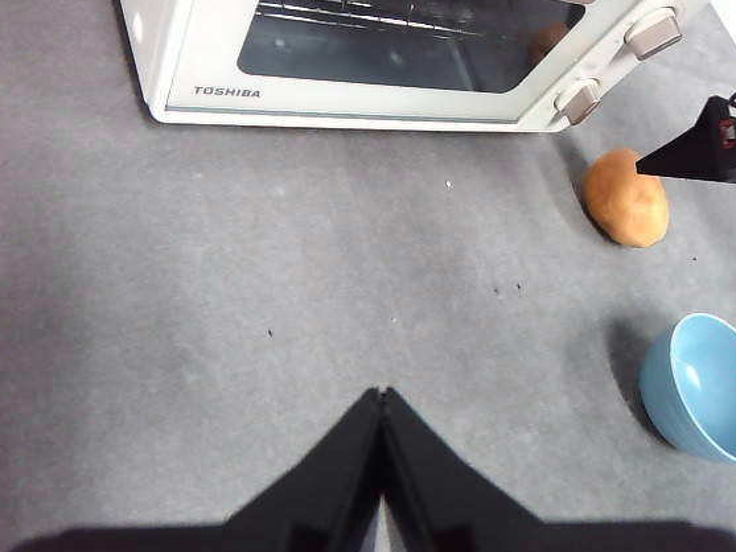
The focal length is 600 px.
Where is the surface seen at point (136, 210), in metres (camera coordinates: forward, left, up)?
(0.367, 0.139, 0.039)

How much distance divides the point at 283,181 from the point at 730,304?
0.471 metres

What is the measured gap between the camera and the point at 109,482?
0.299 metres

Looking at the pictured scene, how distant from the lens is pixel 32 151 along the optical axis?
1.167 ft

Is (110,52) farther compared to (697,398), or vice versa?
(697,398)

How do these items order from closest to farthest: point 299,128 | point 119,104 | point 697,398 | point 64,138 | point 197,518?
point 197,518 → point 64,138 → point 119,104 → point 299,128 → point 697,398

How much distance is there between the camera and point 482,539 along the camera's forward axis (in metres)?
0.054

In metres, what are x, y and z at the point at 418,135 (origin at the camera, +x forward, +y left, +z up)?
(0.503, -0.042, 0.118)

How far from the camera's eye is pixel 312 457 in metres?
0.097

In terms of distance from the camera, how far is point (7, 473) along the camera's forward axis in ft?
0.929

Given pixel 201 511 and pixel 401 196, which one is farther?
pixel 401 196

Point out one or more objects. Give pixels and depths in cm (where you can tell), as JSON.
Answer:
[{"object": "potato", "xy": [628, 198], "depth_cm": 52.5}, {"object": "oven", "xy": [397, 42]}, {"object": "empty bowl", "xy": [714, 386], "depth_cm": 50.5}]

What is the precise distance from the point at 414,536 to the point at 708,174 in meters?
0.478

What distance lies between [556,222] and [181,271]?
1.092 ft

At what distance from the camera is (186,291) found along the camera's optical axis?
358 mm

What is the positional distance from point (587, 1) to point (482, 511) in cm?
33.8

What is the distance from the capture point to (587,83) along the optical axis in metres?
0.474

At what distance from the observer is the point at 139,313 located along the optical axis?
34.1 cm
